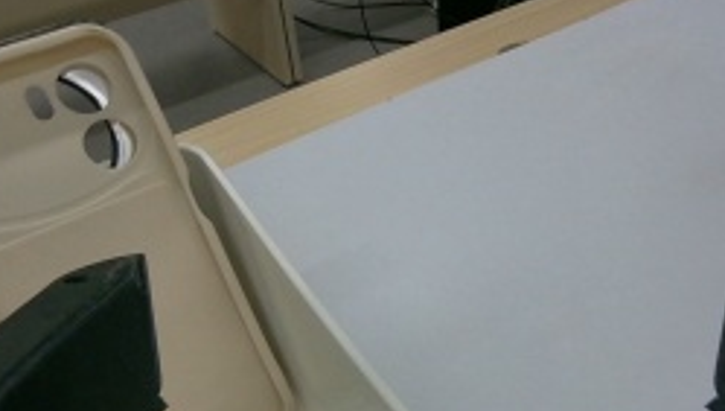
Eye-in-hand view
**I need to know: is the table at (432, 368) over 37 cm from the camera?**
No

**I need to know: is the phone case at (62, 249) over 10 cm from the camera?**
Yes

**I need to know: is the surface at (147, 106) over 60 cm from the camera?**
No

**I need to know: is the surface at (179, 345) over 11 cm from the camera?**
Yes

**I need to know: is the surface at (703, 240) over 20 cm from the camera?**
Yes

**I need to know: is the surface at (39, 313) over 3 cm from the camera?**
Yes

